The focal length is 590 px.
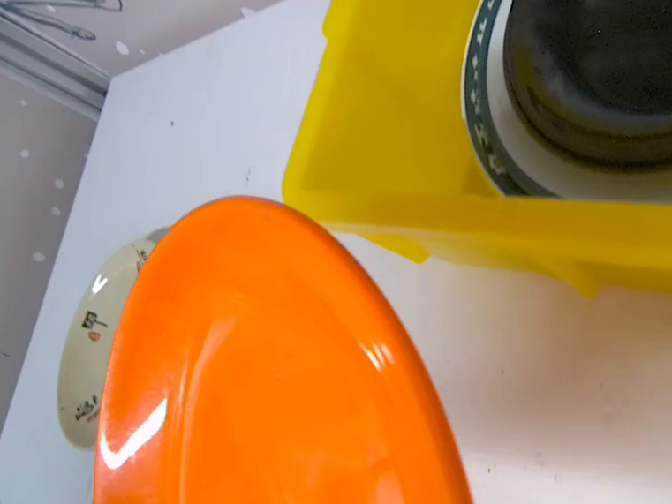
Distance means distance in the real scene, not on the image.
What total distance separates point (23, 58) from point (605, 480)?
2.329ft

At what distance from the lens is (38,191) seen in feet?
2.453

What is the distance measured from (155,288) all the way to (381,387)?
81mm

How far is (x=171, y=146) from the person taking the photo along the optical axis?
581 millimetres

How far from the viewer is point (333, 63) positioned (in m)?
0.261

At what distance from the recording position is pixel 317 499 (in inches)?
5.45

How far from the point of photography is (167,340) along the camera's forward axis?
0.580ft

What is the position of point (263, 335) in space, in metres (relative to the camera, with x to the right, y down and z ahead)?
(-0.016, 0.019, 0.153)

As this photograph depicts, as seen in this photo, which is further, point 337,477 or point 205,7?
point 205,7

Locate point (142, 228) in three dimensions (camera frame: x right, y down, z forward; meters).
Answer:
(-0.156, -0.017, 0.572)

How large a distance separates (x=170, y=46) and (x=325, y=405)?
0.597 metres

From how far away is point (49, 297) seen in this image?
66.4 centimetres

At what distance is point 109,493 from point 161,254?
71 millimetres

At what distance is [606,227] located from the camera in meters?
0.147

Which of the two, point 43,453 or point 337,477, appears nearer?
point 337,477

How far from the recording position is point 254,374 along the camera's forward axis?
0.156m

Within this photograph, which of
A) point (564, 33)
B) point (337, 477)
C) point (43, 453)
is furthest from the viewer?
point (43, 453)

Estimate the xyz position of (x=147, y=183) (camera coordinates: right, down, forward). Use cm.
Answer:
(-15.6, -5.5, 59.2)

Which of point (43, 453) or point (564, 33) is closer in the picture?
point (564, 33)

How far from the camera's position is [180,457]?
17.7cm

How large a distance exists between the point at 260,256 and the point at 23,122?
26.81 inches

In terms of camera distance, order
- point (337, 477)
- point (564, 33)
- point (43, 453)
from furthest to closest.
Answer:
point (43, 453)
point (564, 33)
point (337, 477)

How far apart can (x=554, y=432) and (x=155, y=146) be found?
471 millimetres
